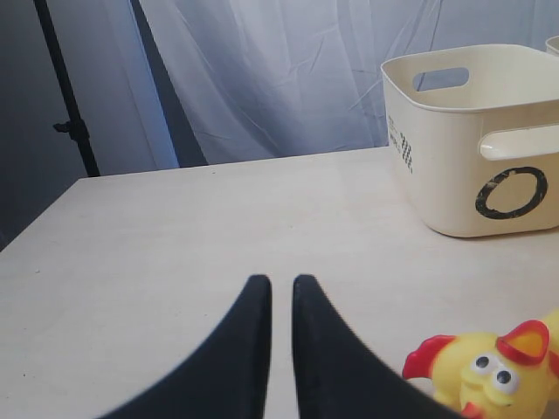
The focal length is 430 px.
Tell me the along-axis distance from the gripper's tips to the tubed chicken. (Unit: cm)
Approximately 8.2 centimetres.
How far do I shift left or right to line up with the tubed chicken in cm?
Right 11.1 centimetres.
Up or down, and how much, to bring the fingers in line with the tubed chicken in the wrist camera picture in cm?
Down 10.3 centimetres.
